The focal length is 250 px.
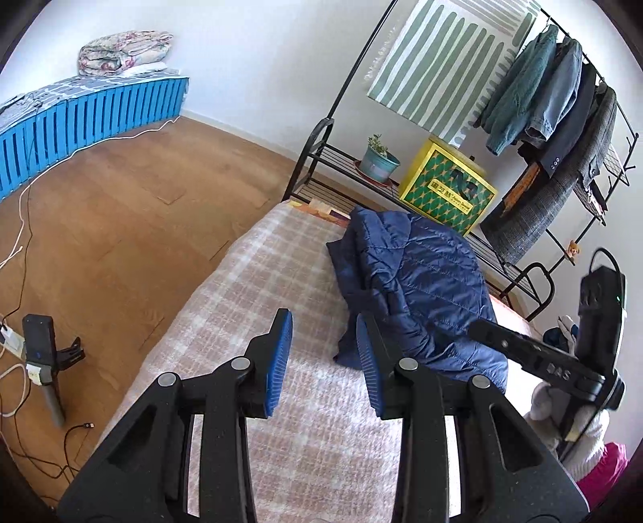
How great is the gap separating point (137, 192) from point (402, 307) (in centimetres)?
94.6

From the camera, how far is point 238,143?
4.319ft

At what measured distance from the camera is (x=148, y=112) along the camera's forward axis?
3.444ft

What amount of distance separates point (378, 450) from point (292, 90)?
150.5cm

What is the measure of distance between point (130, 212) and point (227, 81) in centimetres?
108.4

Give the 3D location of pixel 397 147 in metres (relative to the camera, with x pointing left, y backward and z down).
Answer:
(-0.409, -1.207, -0.576)

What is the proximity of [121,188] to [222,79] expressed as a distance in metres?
0.992

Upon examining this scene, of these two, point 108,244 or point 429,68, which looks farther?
point 429,68

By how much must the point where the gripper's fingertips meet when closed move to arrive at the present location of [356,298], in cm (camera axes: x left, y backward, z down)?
(-4.3, -16.6, 1.9)

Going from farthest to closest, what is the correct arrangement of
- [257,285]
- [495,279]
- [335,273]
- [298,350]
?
[495,279], [335,273], [257,285], [298,350]

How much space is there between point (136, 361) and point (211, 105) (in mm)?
1548

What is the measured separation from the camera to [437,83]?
0.681 m

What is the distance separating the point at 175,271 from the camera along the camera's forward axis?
0.595 meters

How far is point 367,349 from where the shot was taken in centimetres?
9.1

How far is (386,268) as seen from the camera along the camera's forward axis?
317 mm

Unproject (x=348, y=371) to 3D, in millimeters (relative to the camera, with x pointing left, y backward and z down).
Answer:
(-31, -262, 134)

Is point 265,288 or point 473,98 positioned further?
point 473,98

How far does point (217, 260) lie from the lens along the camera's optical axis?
69.0 centimetres

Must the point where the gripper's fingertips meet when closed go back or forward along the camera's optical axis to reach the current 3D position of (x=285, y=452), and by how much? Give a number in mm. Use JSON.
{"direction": "forward", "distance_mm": 44}

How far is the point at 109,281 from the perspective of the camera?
0.467 m

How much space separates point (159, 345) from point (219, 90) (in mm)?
1608

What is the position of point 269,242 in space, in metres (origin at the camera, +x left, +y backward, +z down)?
(0.081, -0.384, -0.019)

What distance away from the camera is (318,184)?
47.93 inches

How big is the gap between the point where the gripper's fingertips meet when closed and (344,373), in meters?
0.164

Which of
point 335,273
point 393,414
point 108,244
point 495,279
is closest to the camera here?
point 393,414

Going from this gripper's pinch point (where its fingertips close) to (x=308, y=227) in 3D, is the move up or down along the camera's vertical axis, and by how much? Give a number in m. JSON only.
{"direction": "up", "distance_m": 0.084}

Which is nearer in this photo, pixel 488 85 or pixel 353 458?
pixel 353 458
